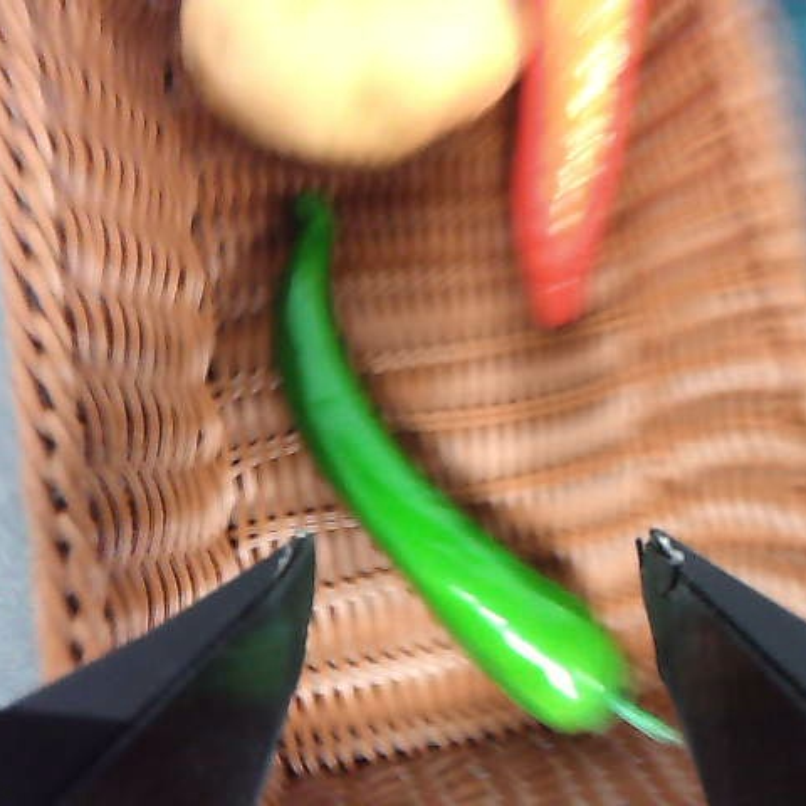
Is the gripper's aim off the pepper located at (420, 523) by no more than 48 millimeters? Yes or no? Yes.
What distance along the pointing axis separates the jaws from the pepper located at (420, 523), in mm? 59 millimeters.
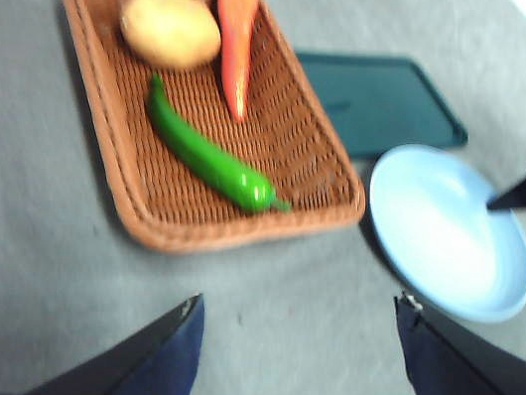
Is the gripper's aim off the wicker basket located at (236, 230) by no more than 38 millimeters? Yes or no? No.
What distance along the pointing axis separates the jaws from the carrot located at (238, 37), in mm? 345 millimeters.
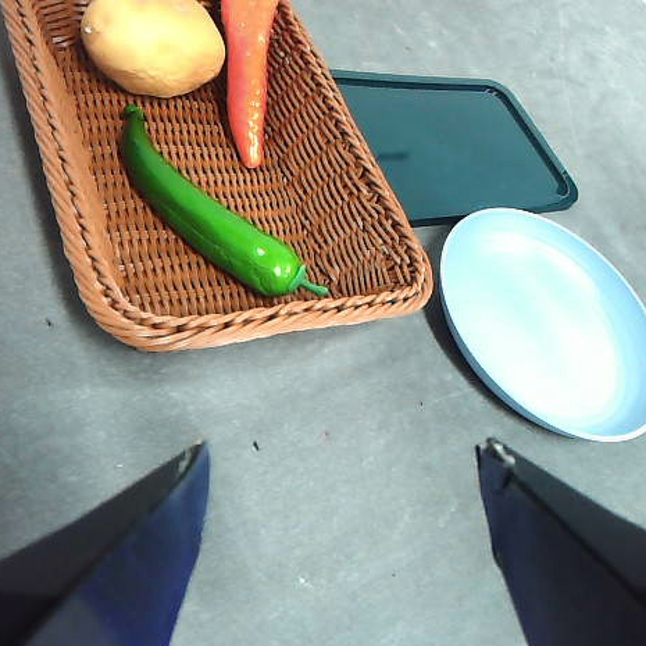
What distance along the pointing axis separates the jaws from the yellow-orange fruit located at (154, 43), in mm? 297 millimeters.
